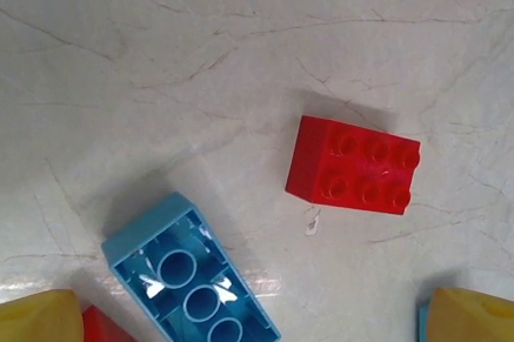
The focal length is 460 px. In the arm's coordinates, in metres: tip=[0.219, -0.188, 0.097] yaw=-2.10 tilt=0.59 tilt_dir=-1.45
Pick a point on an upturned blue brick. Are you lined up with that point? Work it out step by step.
Upturned blue brick: pixel (192, 293)
Spot straight below the gripper: (161, 232)
Error right in the picture: about 0.011 m
Error up in the picture: about -0.024 m
Picture right, in the arm's axes = (cos(yaw), sin(yaw)) = (cos(-2.10), sin(-2.10)) = (-0.505, -0.863)
Picture up, in the arm's axes = (-sin(yaw), cos(yaw)) = (0.863, -0.505)
Move = error right * picture right + error up * picture up = 0.011 * (-0.505, -0.863) + (-0.024) * (0.863, -0.505) = (-0.026, 0.003) m
New position = tip + move = (0.219, -0.188) + (-0.026, 0.003) = (0.193, -0.185) m
Length of the move = sqrt((-0.026)^2 + 0.003^2) = 0.026 m
Lined up (within 0.02 m)? 0.026 >= 0.02, so no
